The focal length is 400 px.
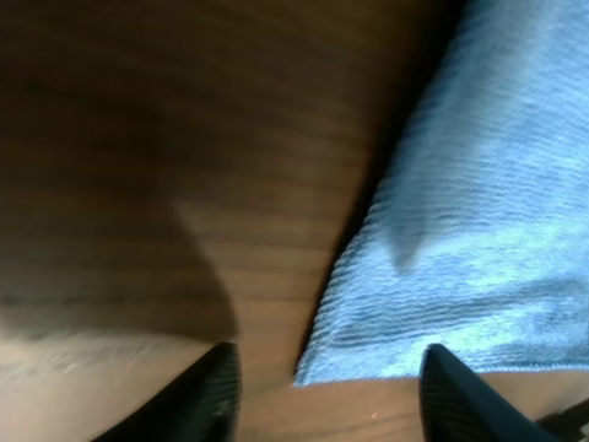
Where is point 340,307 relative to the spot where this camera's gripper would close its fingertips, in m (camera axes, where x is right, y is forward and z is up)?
(0.006, 0.015, 0.010)

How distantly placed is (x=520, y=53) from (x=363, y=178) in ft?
0.14

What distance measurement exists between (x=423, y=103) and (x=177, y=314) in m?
0.07

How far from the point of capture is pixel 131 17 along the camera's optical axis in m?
0.06

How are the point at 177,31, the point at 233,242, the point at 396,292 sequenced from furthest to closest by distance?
the point at 396,292 > the point at 233,242 > the point at 177,31

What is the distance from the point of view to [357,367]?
0.423ft

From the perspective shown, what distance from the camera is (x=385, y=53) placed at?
7.4cm

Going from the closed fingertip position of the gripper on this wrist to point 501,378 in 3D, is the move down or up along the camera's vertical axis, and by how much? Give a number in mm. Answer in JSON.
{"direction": "down", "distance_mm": 63}

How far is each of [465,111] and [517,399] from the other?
0.27m

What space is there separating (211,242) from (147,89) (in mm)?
33

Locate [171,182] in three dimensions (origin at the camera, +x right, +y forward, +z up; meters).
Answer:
(-0.021, 0.072, 0.007)

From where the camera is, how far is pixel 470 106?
0.283 feet

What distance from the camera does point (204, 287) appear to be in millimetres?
89

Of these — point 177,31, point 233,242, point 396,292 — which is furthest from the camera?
point 396,292

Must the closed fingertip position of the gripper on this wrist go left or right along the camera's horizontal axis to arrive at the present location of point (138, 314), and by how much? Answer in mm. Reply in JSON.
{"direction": "left", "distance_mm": 39}

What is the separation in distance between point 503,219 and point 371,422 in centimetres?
11.6

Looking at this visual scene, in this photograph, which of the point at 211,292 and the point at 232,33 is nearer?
the point at 232,33

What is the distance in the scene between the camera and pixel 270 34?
0.06 m

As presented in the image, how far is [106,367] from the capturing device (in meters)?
0.09

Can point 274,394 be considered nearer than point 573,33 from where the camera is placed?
No

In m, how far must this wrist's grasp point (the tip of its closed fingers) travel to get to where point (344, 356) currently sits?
0.03

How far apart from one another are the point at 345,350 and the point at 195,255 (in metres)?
0.06

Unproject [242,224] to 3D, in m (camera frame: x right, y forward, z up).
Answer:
(-0.011, 0.083, -0.001)

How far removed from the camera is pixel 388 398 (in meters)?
0.17

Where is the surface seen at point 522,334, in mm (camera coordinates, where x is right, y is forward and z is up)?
(97, 162, -49)

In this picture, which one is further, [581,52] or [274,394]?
[274,394]

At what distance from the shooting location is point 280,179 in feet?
0.27
